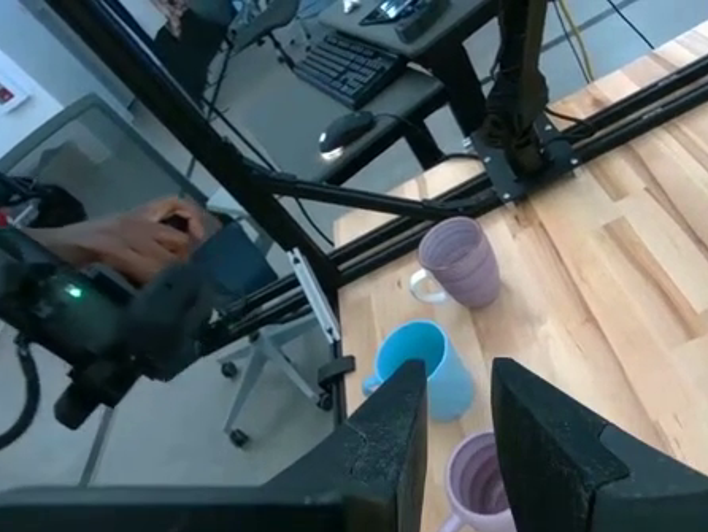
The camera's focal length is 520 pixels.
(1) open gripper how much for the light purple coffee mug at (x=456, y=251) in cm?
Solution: ~10.1 cm
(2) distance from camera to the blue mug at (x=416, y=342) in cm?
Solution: ~59.1 cm
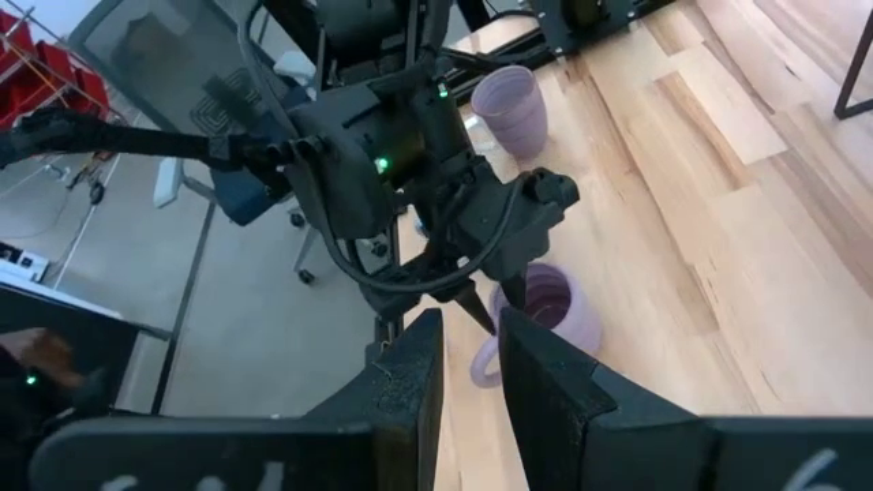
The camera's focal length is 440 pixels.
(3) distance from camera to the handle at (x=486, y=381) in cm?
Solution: ~42.6 cm
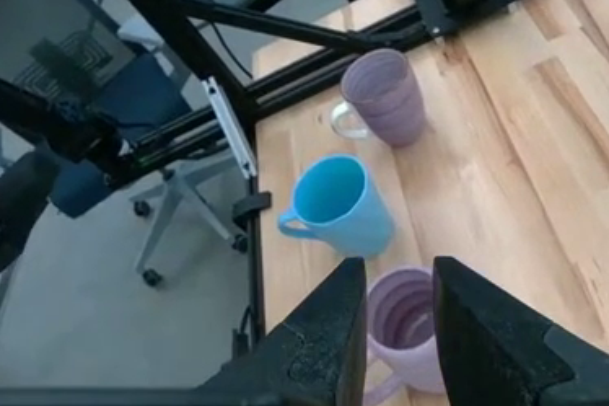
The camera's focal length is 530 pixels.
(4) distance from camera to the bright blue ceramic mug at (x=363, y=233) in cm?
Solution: ~56.3 cm
